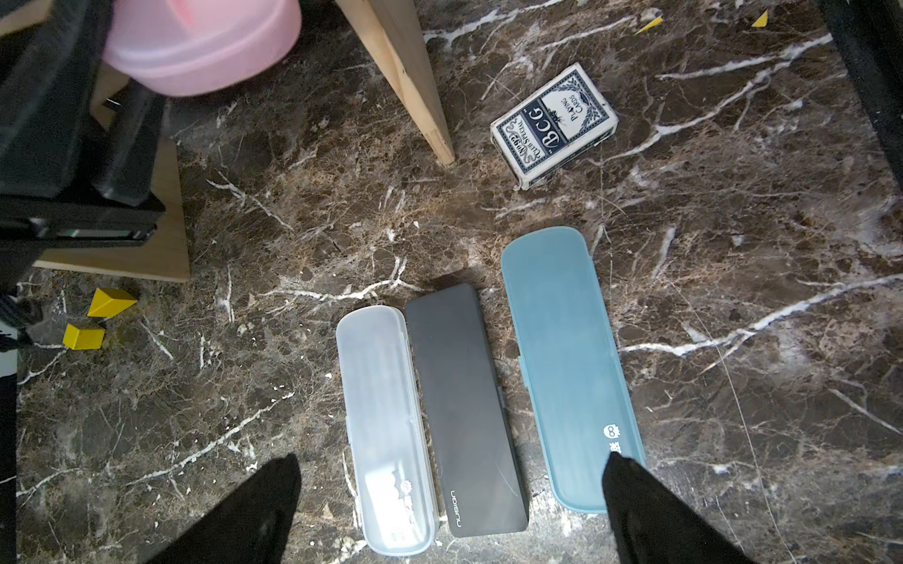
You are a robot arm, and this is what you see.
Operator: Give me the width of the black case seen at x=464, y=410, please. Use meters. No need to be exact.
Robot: 0.07
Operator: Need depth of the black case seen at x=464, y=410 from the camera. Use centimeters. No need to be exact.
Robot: 28
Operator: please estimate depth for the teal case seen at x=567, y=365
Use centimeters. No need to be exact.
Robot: 26
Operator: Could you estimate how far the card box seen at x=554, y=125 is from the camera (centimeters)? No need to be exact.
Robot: 28
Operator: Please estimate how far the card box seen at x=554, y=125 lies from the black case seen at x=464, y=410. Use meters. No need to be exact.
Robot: 0.25
